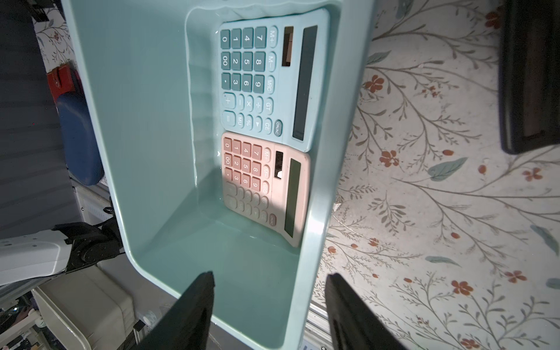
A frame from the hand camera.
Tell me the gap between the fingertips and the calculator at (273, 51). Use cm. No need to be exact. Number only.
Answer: 21
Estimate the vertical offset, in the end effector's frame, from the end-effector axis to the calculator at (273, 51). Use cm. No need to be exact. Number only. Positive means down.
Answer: -10
